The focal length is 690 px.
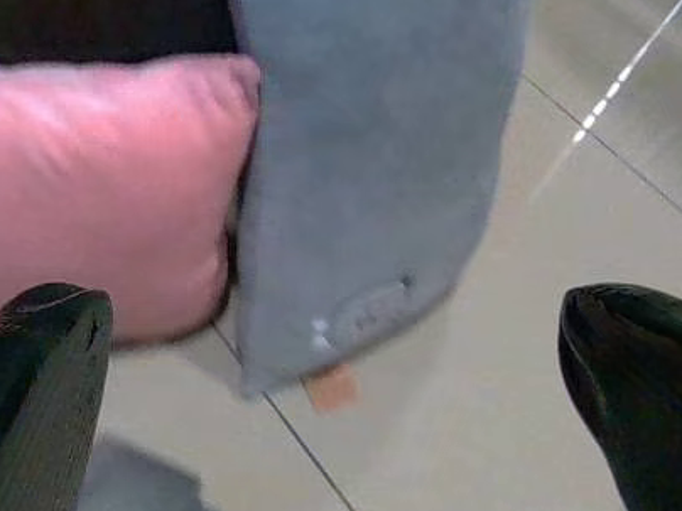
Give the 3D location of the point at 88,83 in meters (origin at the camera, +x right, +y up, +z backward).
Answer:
(-0.151, 0.103, -0.397)

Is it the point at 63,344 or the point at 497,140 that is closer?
the point at 63,344

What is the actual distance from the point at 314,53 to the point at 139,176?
134 mm

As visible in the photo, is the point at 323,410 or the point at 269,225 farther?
the point at 323,410

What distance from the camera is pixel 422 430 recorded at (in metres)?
0.609

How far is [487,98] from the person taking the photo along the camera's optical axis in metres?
0.460

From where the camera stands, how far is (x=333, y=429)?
58.2 centimetres

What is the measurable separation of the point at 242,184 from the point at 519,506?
364 millimetres

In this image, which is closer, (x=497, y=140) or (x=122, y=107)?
(x=122, y=107)

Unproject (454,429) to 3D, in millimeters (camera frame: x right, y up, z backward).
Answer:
(99, -154, -620)

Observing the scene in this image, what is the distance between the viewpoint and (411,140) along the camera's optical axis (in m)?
0.447

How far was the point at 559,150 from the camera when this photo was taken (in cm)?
85.9

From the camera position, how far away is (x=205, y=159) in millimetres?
439

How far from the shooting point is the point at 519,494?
0.608m

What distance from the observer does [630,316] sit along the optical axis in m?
0.085

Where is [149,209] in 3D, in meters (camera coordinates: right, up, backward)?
(-0.127, 0.030, -0.444)

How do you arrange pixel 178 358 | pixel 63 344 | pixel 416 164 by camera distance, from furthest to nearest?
pixel 178 358
pixel 416 164
pixel 63 344

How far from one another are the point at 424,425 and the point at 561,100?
1.658 feet

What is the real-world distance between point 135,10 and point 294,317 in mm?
244

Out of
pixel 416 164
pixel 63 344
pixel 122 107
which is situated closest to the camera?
pixel 63 344

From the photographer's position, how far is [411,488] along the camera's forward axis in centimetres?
57.9

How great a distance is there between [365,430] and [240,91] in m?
0.315

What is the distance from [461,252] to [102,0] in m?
0.336
